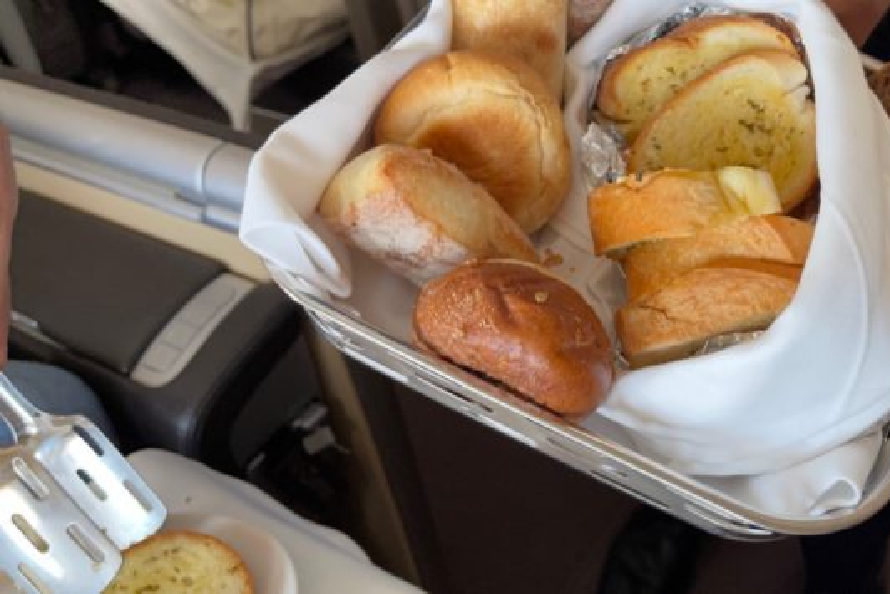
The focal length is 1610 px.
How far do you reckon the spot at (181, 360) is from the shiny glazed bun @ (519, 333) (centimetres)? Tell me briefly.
The distance separating the spot at (181, 360) and the shiny glazed bun @ (519, 333) is roughly 20.7 cm.

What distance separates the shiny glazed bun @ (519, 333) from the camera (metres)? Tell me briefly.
The distance from the camera to the shiny glazed bun @ (519, 333) is 0.580 m.

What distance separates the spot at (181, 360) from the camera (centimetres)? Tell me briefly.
Looking through the camera, the spot at (181, 360) is about 71.2 cm away.

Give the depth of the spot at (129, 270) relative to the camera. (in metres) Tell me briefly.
The spot at (129, 270) is at a depth of 0.741 m.

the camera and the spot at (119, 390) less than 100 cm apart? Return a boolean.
true

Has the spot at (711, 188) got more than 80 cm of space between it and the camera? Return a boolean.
false

